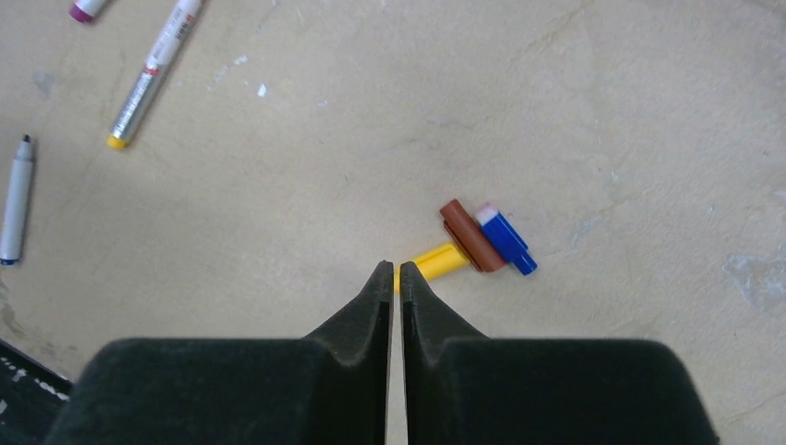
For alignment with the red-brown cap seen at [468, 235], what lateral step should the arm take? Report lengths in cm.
right by 3.6 centimeters
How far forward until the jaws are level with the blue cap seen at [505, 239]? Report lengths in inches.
approximately 1.5 inches
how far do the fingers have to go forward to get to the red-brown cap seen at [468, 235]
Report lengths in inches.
approximately 1.7 inches
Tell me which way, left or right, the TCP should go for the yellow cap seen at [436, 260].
right
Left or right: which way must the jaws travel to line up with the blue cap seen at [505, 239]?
right
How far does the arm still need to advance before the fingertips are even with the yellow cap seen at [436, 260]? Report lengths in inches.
approximately 1.4 inches
